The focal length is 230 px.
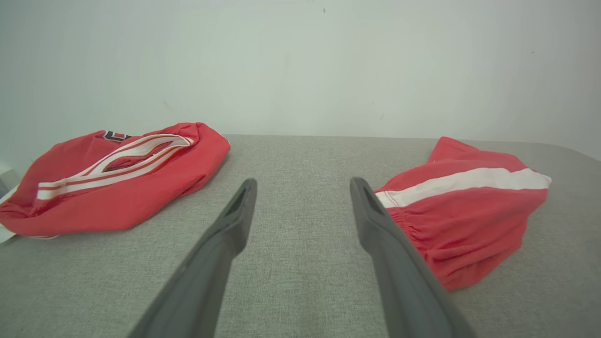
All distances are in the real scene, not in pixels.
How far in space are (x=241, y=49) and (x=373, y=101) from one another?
1.234 feet

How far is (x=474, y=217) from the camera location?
203mm

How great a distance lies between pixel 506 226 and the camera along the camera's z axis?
0.212m

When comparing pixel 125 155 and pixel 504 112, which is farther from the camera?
pixel 504 112

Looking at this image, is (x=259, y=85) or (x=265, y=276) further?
(x=259, y=85)

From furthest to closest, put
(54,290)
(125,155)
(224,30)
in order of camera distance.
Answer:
(224,30) → (125,155) → (54,290)

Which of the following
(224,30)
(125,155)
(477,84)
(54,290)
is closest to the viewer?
(54,290)

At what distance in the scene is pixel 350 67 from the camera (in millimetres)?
593

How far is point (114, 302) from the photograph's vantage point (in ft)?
0.602

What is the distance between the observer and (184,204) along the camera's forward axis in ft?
0.913

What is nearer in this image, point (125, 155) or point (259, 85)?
point (125, 155)

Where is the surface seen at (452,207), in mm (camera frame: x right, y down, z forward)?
(144, 27, 215)

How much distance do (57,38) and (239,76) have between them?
18.39 inches

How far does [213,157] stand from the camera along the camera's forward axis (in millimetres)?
333

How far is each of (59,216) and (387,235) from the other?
0.309 metres

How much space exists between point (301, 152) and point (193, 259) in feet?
1.138

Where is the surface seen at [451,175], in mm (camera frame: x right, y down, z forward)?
(168, -4, 253)

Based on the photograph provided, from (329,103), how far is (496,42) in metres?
0.459

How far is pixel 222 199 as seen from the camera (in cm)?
28.8

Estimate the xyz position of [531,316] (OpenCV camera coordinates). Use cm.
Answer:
(19.9, 11.9, 18.4)

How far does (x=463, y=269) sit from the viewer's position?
190 millimetres

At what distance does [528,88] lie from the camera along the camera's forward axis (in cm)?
62.6

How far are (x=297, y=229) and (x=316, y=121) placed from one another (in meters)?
0.469
